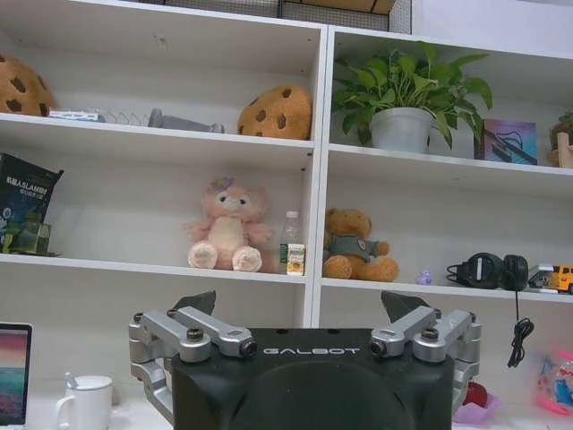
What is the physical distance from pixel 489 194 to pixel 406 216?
1.013 ft

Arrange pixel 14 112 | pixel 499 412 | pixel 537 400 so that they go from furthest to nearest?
pixel 537 400, pixel 499 412, pixel 14 112

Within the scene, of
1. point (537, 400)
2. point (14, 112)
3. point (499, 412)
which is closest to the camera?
point (14, 112)

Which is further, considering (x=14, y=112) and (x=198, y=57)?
(x=198, y=57)

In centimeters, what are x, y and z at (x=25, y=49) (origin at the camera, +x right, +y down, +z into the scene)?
(-83.4, -54.4, 112.0)

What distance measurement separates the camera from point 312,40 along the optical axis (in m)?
1.002

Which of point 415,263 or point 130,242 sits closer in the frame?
point 130,242

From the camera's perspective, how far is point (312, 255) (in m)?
0.866

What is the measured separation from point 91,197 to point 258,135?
55.0cm

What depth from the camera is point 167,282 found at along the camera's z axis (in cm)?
105.1

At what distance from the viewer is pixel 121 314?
40.47 inches

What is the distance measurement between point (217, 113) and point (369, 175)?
53.2cm

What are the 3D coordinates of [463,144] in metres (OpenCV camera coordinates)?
(0.623, -0.253, 1.204)

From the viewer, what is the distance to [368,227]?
1052 millimetres

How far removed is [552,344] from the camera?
3.704 ft

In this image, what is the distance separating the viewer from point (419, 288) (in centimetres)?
87.5

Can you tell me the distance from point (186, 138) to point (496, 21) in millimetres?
1282

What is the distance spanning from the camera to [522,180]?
1044mm

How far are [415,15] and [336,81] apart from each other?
0.549 metres

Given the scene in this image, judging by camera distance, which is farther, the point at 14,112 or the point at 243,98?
the point at 243,98

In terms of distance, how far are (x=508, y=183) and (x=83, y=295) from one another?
1.329 metres

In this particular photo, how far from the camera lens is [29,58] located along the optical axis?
1.118 m

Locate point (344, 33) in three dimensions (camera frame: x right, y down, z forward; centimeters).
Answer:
(16.8, -50.9, 96.0)
